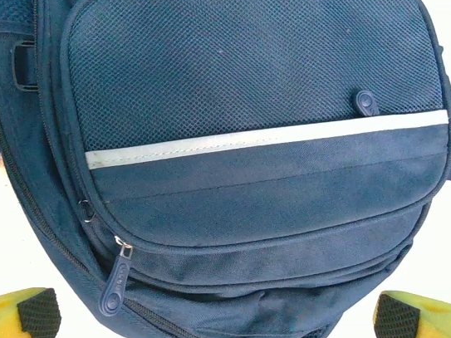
**Answer right or left: where is the zip slider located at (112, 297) relative to the large soft navy-blue fabric backpack located at (228, 156) in the photo?**
left

**is the zip slider down or up from the large soft navy-blue fabric backpack located at (228, 156) in the photo? one word answer**
down

